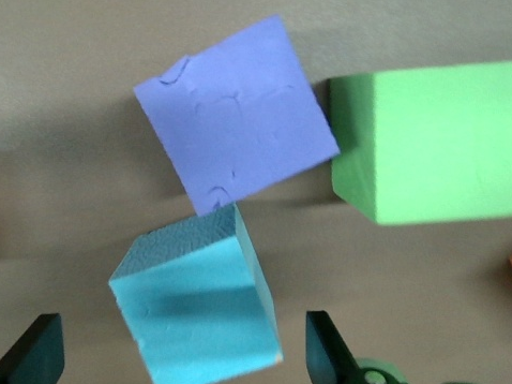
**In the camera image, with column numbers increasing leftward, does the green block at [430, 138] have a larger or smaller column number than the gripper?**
smaller

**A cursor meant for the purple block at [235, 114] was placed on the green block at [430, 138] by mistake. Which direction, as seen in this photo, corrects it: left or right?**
left

